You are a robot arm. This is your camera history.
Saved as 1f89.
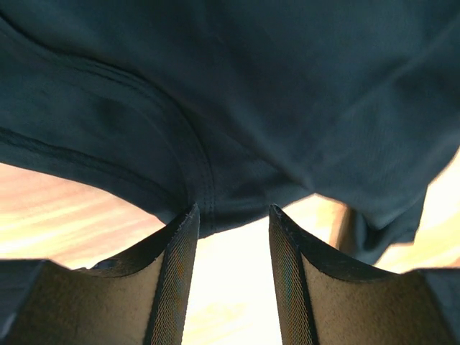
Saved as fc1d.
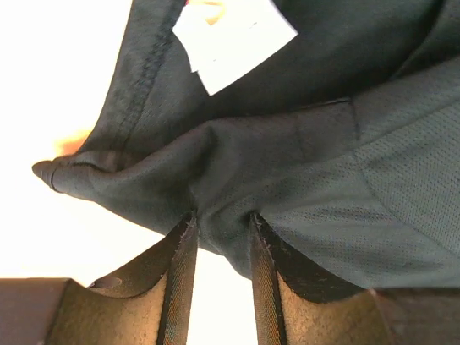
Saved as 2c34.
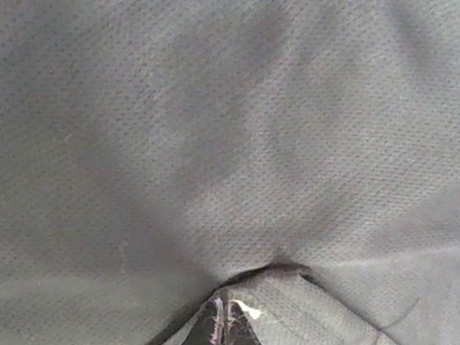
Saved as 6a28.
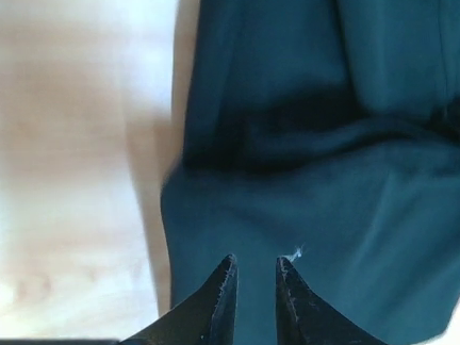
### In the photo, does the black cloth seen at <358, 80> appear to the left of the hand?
No.

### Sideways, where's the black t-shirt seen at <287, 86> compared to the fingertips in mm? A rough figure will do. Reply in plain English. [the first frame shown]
About 25 millimeters to the right, I think.

